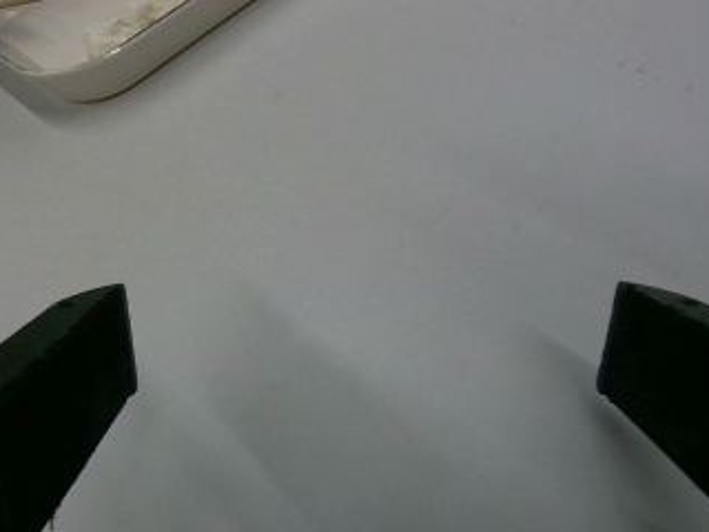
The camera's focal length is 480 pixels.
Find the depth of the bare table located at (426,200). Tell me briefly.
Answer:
Looks like 5.4 in.
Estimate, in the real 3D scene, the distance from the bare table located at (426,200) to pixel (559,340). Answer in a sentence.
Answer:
It comes to 2.0 in.
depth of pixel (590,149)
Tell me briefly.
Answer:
5.5 in from the camera.
